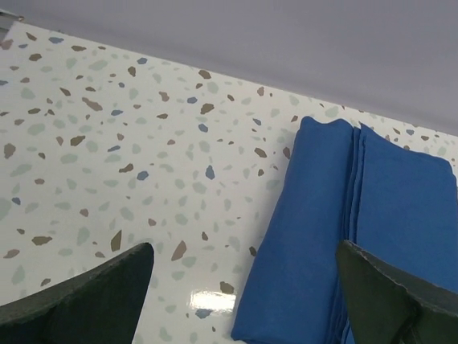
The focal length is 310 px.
Which way, and how far, should the hand shift sideways to be centered on the royal-blue cloth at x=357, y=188?
a: right: 13.0 cm
b: left: 13.0 cm
Answer: a: right: 13.0 cm
how far till the fingertips are even with the royal-blue cloth
a: 5.4 cm
b: 2.9 cm
c: 10.1 cm
d: 18.8 cm
Answer: d: 18.8 cm
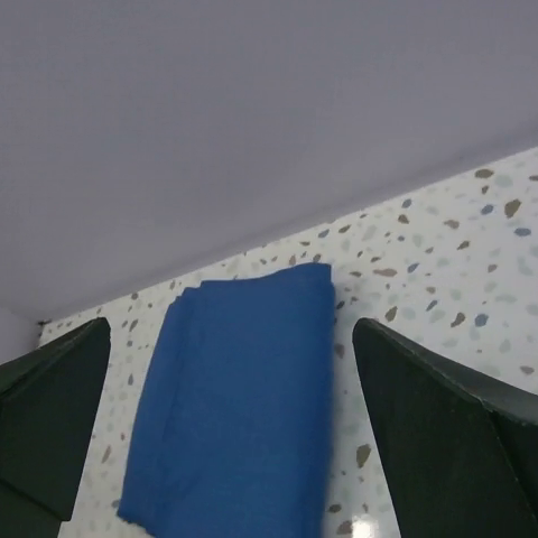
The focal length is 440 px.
Which way, and how far, should the hand shift sideways to be centered on the royal-blue cloth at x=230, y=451 (cm)?
Answer: left: 0.4 cm
how far till the fingertips are even with the royal-blue cloth
a: 3.3 cm
b: 7.0 cm
Answer: b: 7.0 cm
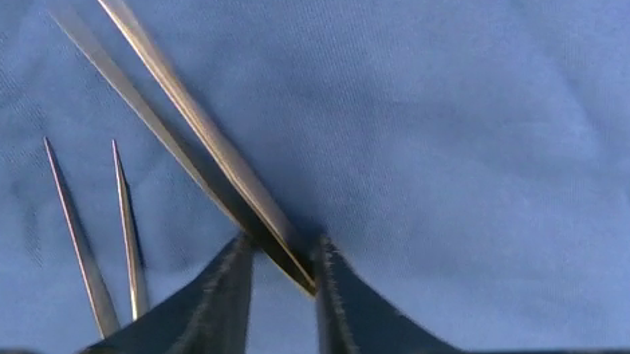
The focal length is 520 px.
Which way, and how far, should the hand shift sideways to be centered on the cloth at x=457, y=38?
a: right: 4.2 cm
b: left: 4.2 cm
Answer: a: right: 4.2 cm
how far till the fingertips are even with the cloth
Give it in cm.
Answer: 2.0 cm
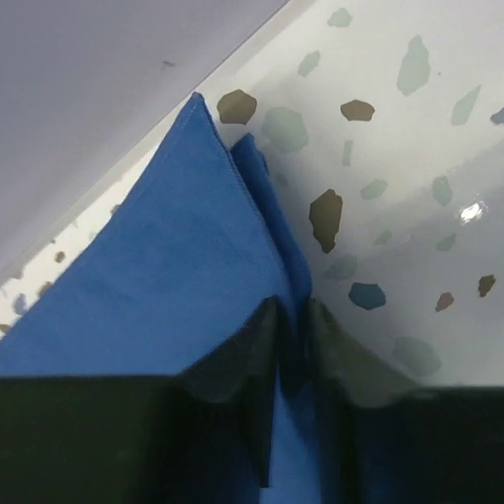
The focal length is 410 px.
Which way, and how far, should the hand shift sideways to be centered on the royal-blue cloth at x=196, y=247?
a: right: 4.6 cm
b: left: 4.6 cm
Answer: b: left: 4.6 cm
how far till the fingertips are even with the royal-blue cloth
a: 2.4 cm
b: 4.8 cm
Answer: b: 4.8 cm
